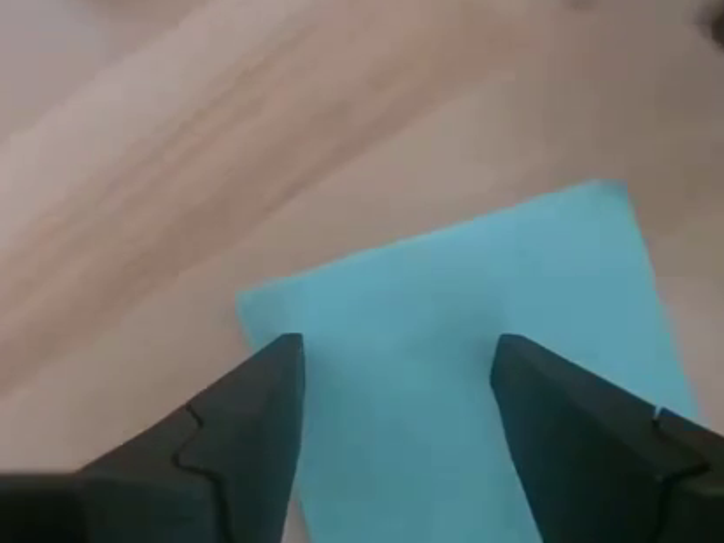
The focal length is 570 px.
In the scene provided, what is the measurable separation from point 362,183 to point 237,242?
0.90 inches

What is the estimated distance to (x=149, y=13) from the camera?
3.94 inches

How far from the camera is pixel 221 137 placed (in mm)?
97

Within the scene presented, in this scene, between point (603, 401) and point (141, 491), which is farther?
point (603, 401)

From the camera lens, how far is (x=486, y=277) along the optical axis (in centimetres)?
9.4

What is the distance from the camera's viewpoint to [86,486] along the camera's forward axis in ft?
0.113

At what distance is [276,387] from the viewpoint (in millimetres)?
83

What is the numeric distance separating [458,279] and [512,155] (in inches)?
0.87

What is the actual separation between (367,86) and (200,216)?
0.116 feet

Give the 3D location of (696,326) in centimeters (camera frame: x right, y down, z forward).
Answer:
(5.3, 0.9, 9.1)

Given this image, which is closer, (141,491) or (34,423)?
(141,491)

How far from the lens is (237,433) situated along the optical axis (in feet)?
0.223

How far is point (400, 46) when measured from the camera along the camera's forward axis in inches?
3.77

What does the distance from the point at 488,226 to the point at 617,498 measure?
0.143 feet

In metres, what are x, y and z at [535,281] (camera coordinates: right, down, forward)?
(0.028, 0.002, 0.093)

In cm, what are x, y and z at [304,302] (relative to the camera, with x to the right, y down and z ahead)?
(-1.0, 0.5, 9.5)

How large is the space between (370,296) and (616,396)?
0.040 metres

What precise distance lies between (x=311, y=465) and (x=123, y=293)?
0.141ft

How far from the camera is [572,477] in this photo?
80 mm

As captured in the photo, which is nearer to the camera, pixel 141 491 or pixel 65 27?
pixel 141 491

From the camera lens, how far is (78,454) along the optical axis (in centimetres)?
9.6
